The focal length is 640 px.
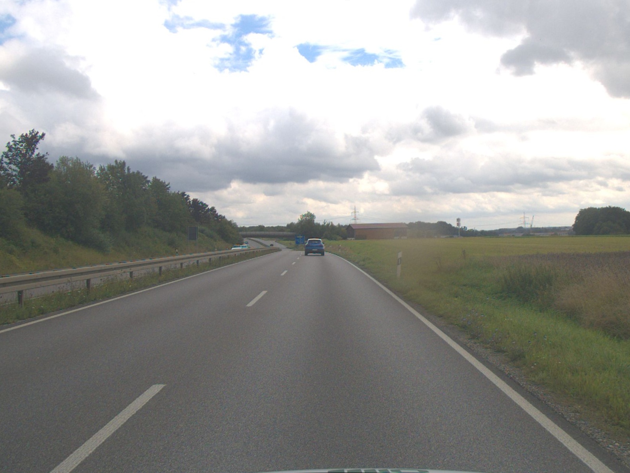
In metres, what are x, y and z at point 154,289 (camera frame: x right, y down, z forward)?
(-4.84, 1.54, 19.49)

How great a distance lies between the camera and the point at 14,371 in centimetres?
750

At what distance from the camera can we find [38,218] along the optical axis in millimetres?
55745

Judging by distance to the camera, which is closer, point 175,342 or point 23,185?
point 175,342

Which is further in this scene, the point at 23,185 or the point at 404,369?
the point at 23,185

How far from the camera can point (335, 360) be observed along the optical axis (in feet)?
26.4

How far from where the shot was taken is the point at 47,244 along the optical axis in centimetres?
5238

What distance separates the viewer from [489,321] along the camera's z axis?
11.5 m

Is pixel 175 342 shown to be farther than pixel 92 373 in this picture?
Yes

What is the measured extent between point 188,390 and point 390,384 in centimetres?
208

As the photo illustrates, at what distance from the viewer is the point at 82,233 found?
59861 millimetres

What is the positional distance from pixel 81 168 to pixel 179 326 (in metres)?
51.1

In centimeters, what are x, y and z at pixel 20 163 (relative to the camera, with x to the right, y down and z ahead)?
(-2580, -607, 5703)

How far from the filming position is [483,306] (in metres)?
13.1

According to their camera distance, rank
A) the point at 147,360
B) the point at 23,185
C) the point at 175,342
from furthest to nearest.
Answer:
the point at 23,185 → the point at 175,342 → the point at 147,360

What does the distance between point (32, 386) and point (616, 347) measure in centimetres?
773

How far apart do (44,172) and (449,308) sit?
51.0 metres

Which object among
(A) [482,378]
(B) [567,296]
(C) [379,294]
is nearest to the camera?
(A) [482,378]

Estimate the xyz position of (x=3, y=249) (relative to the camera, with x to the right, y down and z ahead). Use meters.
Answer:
(-20.75, 0.83, 43.50)

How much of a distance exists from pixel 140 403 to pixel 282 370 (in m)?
1.91

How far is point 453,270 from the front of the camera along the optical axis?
26.4 m

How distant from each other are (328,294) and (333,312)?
409 centimetres

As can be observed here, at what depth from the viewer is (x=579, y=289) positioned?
45.1ft
